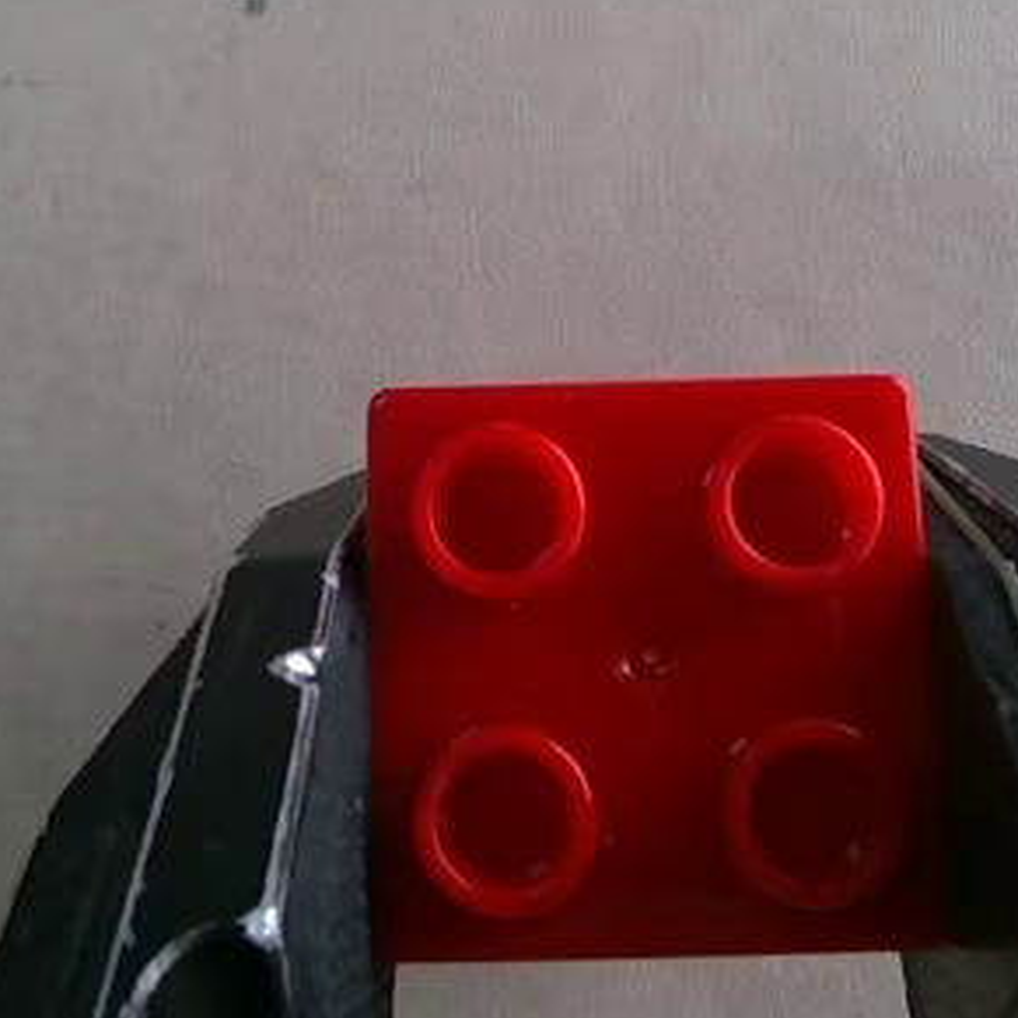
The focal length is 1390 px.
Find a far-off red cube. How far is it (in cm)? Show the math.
Pixel: (652, 589)
Opposite edges: (641, 381), (659, 951)
Apparent span = √((659 − 641)² + (951 − 381)²) = 570 px
Actual span ≈ 3.1 cm
Distance = focal length × actual span / apparent span = 1390 × 3.1 / 570 = 7.6 cm
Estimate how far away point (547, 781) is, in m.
0.074
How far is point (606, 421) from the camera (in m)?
0.078
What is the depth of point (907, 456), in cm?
7.8
